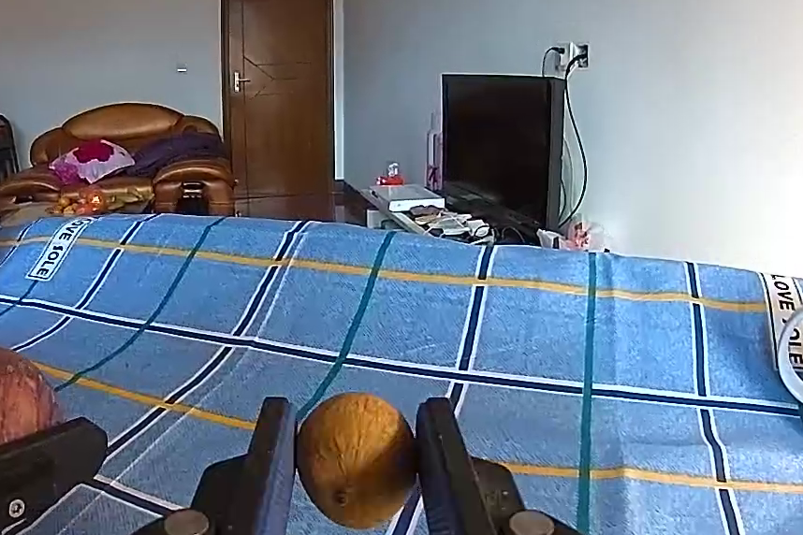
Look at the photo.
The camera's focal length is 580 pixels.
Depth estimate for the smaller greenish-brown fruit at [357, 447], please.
Around 11.0 cm
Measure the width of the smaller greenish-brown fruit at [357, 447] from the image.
Around 2.7 cm
